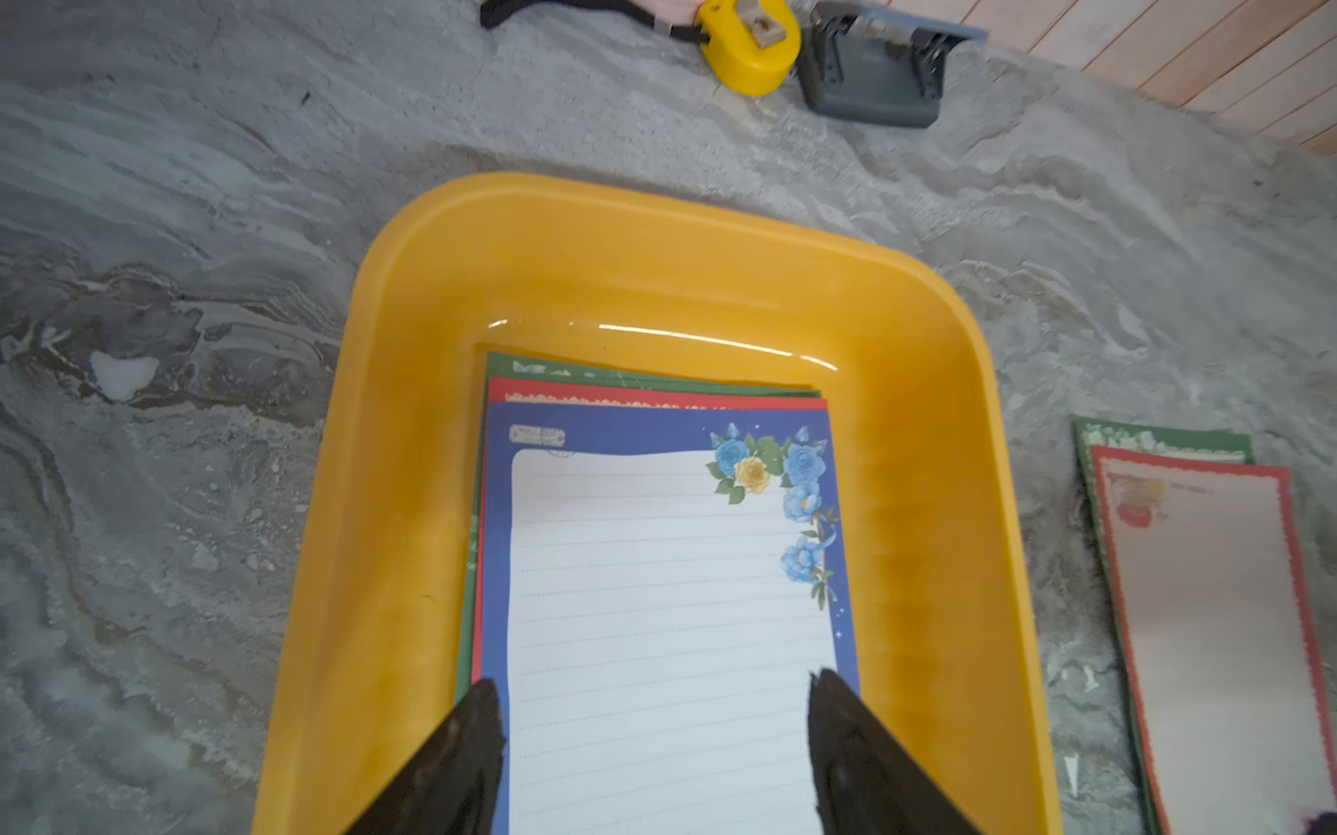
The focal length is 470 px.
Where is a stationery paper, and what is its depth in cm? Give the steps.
Position in the image: (665, 578)
Edge pixels: (473, 594), (849, 594)
Apparent size = 849 − 473 = 376 px
Real size ≈ 17.3 cm
Distance = focal length × real size ÷ apparent size = 470 × 17.3 ÷ 376 = 21.6 cm
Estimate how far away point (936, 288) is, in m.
0.201
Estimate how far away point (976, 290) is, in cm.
30.5
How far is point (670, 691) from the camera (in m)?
0.199
